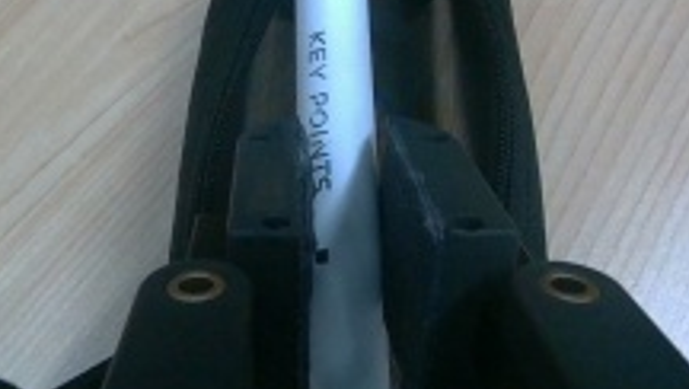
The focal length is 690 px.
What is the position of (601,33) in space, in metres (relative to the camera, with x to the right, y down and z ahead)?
(0.083, -0.053, 0.231)

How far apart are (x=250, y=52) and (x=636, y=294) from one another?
0.417 ft

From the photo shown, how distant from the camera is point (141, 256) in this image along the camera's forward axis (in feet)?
0.645

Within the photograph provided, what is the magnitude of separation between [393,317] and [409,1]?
0.531 feet

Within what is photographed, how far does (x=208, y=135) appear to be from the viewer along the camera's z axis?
128mm

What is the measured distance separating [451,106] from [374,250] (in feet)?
0.414

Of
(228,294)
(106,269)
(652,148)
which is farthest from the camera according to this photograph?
(652,148)

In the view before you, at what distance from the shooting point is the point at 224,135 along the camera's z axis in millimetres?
130

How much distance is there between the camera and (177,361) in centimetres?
6.2

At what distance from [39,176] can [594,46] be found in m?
0.180

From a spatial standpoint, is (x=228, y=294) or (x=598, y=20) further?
(x=598, y=20)

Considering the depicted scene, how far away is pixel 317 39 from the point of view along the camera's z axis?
11.3cm

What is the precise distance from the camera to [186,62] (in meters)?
0.223

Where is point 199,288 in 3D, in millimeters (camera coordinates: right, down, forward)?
(-16, 10, 74)

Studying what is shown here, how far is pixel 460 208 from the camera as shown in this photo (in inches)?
3.23

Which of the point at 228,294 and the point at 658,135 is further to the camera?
the point at 658,135

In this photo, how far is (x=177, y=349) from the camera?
0.063 m

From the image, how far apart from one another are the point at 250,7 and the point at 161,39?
91 mm

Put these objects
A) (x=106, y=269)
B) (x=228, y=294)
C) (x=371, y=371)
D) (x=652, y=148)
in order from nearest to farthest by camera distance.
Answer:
(x=228, y=294) → (x=371, y=371) → (x=106, y=269) → (x=652, y=148)

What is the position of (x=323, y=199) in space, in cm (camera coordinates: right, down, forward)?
(-0.3, 0.1, 10.1)

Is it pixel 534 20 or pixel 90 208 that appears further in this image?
pixel 534 20

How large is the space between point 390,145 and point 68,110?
0.496 feet

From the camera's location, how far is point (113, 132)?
0.212 m
